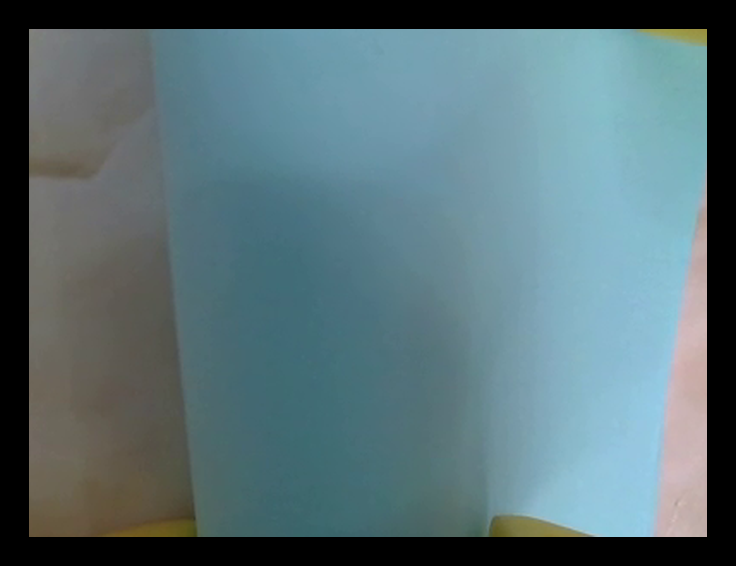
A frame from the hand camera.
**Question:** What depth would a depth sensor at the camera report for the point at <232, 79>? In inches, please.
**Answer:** around 3.0in

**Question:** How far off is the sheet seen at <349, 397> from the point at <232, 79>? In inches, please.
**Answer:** around 1.7in

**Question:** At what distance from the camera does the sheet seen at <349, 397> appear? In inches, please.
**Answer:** around 3.5in

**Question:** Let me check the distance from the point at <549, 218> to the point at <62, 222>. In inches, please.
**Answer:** around 2.6in

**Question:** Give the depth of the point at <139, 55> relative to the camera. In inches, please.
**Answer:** around 2.9in

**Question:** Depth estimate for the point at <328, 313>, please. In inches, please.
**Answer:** around 3.4in

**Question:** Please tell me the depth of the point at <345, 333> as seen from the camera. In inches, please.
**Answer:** around 3.5in

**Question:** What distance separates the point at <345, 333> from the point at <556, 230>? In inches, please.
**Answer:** around 1.4in

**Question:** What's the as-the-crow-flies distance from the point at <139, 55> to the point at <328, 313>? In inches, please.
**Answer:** around 1.5in

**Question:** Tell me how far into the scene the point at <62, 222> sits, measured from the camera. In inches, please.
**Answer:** around 2.9in

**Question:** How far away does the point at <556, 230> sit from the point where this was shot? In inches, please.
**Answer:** around 4.0in

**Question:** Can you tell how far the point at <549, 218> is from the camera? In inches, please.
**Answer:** around 3.9in

